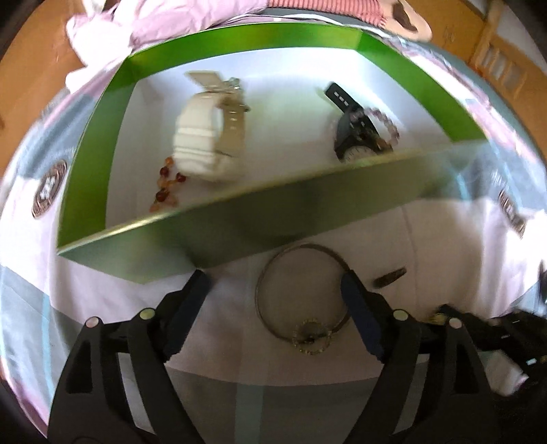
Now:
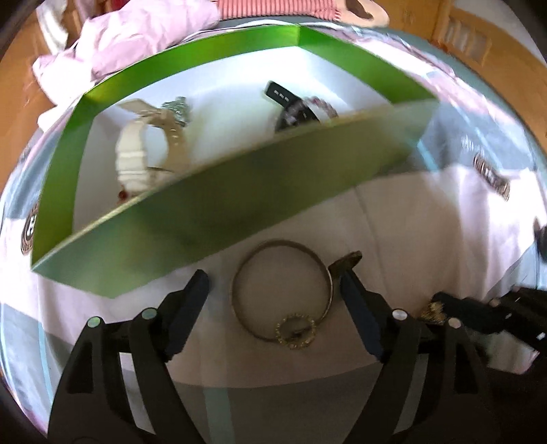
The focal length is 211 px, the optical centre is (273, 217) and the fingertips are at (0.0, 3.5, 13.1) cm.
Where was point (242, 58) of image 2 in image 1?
[299, 51]
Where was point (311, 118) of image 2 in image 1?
[370, 128]
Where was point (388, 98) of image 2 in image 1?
[439, 124]
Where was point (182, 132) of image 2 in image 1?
[243, 116]
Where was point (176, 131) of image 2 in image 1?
[236, 114]
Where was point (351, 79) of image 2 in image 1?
[406, 95]
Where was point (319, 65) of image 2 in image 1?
[375, 74]
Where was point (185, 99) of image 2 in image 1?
[239, 81]
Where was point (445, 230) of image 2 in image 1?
[469, 258]
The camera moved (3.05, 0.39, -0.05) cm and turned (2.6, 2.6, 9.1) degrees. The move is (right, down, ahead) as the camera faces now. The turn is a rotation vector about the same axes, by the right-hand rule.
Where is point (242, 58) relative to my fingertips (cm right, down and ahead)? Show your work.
Match in image 1: (299, 51)
Lens distortion: too large to triangulate
Depth ~ 19.6 cm
Right of the camera ~ -3.6 cm
Down from the camera ~ -18.9 cm
Offset = (right, down, depth) - fingertips = (-3.6, -18.9, 19.6) - (0.0, 3.5, 13.1) = (-3.6, -22.4, 6.5) cm
Between the fingers? no
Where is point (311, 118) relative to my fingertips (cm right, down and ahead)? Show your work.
Match in image 1: (370, 128)
Lens distortion: too large to triangulate
Depth ~ 15.9 cm
Right of the camera ~ 3.1 cm
Down from the camera ~ -8.2 cm
Offset = (right, down, depth) - fingertips = (3.1, -8.2, 15.9) - (0.0, 3.5, 13.1) = (3.1, -11.7, 2.8) cm
Between the fingers? no
